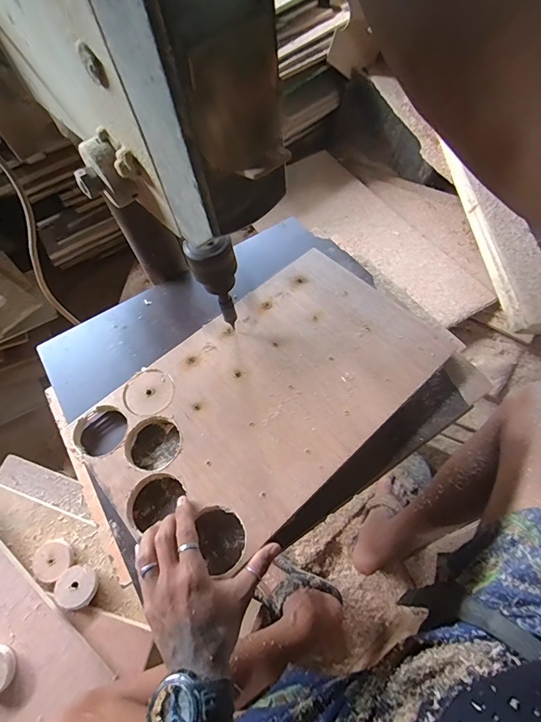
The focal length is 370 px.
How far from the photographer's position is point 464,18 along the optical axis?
17.3 cm

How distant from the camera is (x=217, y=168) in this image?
8.38 inches

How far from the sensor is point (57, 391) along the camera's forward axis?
523 mm

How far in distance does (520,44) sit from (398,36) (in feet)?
0.196

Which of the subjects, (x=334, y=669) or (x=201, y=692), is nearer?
(x=201, y=692)

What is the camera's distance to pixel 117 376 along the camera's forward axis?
522 mm

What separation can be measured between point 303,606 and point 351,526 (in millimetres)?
204

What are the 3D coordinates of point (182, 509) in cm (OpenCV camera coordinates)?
(-9.2, 15.5, 39.2)

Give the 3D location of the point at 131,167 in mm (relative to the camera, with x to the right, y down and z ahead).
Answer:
(-103, -142, 275)

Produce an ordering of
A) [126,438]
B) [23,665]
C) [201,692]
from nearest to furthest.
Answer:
[201,692], [126,438], [23,665]

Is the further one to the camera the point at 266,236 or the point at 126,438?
the point at 266,236

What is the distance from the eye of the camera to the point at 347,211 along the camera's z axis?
1072 mm

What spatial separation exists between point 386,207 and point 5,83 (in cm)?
92.7

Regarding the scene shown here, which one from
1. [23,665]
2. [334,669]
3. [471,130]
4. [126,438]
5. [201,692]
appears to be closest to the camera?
[471,130]

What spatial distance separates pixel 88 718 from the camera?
428 millimetres

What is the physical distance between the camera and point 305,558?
0.805m

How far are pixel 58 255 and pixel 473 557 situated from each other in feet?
4.400

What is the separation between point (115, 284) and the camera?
1.316m

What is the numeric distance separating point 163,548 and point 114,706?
0.818ft

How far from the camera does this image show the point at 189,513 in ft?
1.277

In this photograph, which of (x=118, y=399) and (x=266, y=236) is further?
(x=266, y=236)

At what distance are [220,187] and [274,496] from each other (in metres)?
0.318

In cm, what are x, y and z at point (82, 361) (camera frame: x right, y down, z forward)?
(-26.9, 0.1, 53.5)
